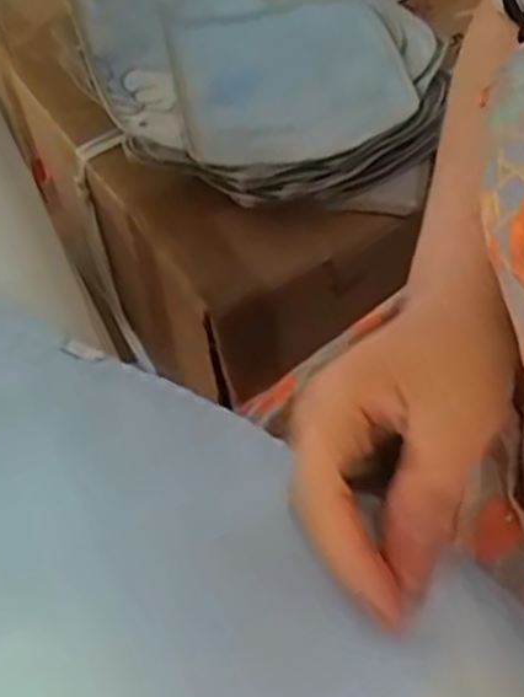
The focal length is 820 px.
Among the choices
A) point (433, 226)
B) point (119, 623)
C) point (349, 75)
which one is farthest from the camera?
point (349, 75)

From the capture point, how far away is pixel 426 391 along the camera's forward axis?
271 mm

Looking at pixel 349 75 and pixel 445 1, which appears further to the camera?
pixel 445 1

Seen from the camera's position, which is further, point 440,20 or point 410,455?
point 440,20

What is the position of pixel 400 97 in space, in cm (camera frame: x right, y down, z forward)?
(12.6, -22.8, 72.1)

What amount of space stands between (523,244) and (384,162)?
1.484 feet

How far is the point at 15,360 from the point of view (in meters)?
0.290

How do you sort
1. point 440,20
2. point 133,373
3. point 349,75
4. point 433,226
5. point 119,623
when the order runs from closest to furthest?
point 119,623, point 133,373, point 433,226, point 349,75, point 440,20

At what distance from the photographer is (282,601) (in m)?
0.260

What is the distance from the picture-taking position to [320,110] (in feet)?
2.385

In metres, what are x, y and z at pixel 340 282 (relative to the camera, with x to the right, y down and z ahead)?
(0.067, -0.057, 0.697)

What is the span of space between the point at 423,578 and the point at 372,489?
0.113 ft

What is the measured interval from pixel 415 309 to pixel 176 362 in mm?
494

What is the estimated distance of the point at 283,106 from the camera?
732mm

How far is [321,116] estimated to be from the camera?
723mm

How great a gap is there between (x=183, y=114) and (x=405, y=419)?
1.723 ft

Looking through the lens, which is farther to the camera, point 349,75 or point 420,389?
point 349,75

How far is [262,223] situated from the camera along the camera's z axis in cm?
70.4

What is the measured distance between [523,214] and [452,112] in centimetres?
16.2

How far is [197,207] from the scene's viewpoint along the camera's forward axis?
0.697 m

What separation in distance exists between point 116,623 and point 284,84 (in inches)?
23.51

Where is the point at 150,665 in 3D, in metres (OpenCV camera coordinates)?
(-0.033, 0.094, 0.252)

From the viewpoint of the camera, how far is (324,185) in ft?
2.206
